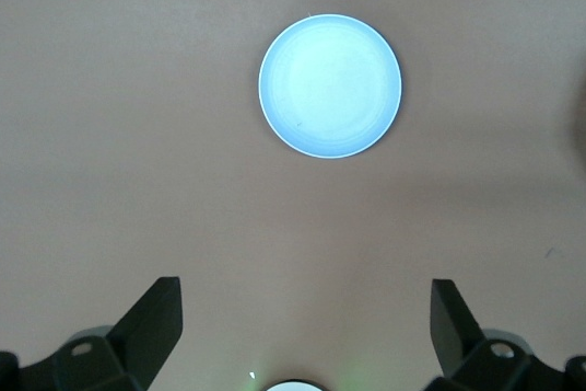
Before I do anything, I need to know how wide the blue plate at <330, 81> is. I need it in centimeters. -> 19.7 cm
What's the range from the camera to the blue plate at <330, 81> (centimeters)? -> 60.6 cm
